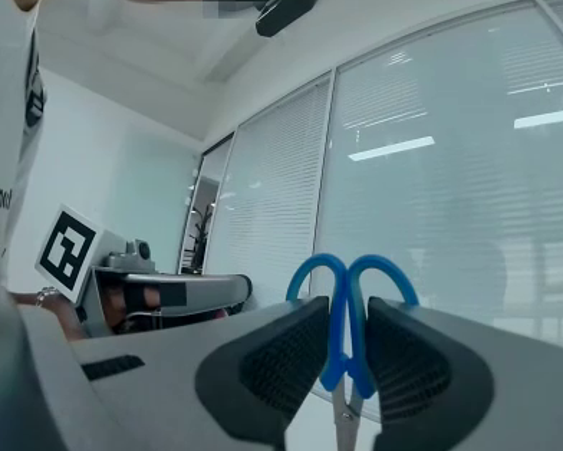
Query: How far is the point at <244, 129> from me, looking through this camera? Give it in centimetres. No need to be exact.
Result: Approximately 167cm.
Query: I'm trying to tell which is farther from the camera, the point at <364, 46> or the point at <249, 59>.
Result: The point at <249, 59>.
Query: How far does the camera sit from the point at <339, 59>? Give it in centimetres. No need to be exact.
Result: Approximately 97cm.
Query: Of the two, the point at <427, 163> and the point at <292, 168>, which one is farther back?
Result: The point at <292, 168>.
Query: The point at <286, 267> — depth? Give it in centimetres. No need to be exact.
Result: Approximately 98cm.
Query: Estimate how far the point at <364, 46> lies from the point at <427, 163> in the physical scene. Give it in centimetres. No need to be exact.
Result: Approximately 79cm.
